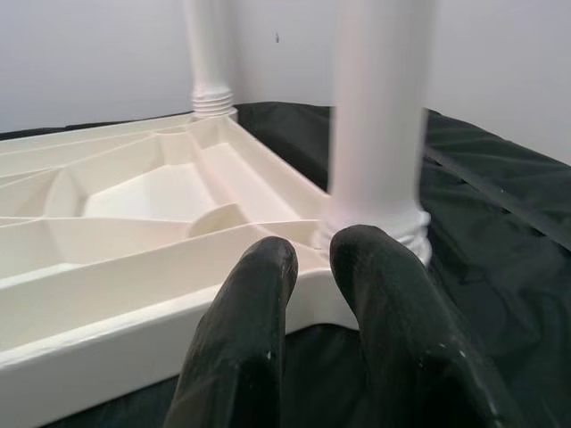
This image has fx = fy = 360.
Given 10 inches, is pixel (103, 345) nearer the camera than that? Yep.
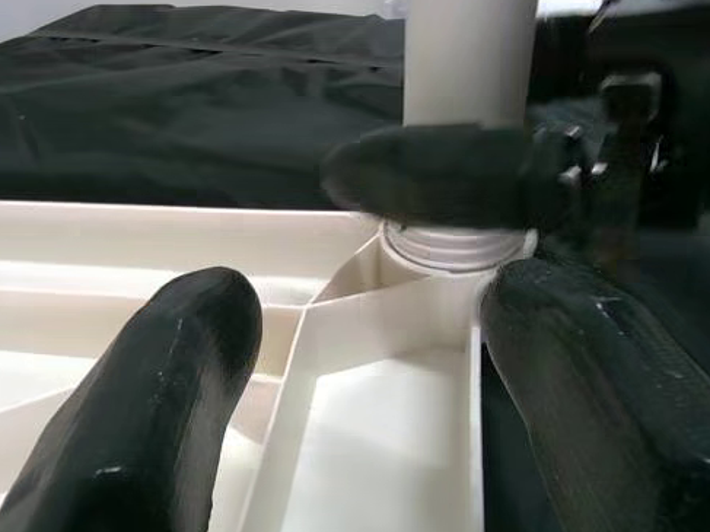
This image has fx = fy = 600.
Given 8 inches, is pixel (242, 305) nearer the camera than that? Yep.
